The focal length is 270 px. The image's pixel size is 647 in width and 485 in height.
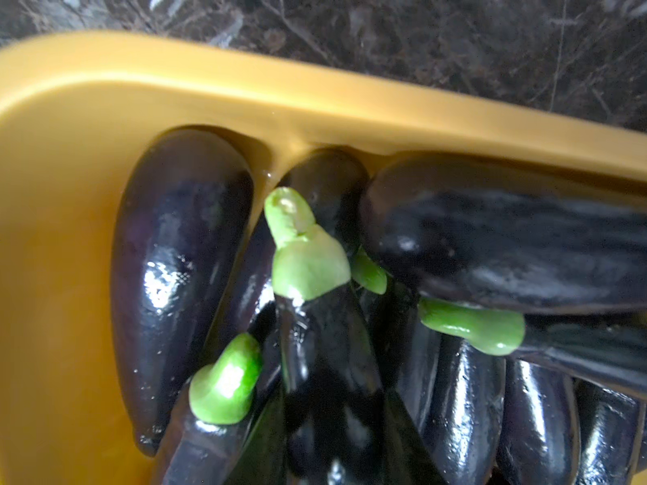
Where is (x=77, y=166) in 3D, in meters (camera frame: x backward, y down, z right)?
(-0.076, -0.019, -0.067)

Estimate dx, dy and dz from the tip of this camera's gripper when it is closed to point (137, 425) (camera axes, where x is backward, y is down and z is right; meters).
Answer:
(-0.004, 0.009, -0.070)

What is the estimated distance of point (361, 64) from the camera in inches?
4.71

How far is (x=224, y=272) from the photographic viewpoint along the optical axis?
0.095m

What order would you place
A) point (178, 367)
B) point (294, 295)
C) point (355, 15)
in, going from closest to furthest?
1. point (294, 295)
2. point (178, 367)
3. point (355, 15)

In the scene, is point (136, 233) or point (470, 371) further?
point (470, 371)

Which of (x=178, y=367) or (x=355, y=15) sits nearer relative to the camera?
(x=178, y=367)

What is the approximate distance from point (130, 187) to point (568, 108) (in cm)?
19.0

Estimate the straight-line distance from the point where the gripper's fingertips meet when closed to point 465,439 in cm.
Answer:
6.4

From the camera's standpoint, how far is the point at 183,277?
87 millimetres

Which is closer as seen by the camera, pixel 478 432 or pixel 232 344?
pixel 232 344

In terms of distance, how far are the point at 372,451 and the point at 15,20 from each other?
0.618 ft

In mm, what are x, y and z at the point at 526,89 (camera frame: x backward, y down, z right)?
(-127, -67, 95)

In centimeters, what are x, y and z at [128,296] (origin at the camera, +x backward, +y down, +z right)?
(-8.7, 1.6, -6.2)

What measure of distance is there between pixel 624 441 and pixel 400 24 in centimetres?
21.3

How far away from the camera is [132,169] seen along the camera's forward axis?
0.095 metres

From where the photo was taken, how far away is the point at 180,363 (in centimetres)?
9.4

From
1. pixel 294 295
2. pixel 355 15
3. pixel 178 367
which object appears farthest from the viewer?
pixel 355 15

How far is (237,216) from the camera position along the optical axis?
9.4 cm

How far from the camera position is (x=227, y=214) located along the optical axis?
0.091 meters

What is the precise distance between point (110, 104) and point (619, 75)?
20.5cm

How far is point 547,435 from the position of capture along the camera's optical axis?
0.112 metres

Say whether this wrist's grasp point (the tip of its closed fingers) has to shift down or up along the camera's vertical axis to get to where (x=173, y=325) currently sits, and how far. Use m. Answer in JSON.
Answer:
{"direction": "up", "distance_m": 0.027}

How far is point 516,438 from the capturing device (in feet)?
0.381

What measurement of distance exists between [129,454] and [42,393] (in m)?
0.048

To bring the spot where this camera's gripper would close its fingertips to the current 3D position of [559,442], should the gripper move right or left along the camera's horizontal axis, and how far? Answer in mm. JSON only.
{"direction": "right", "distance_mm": 99}

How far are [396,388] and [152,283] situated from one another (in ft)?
0.305
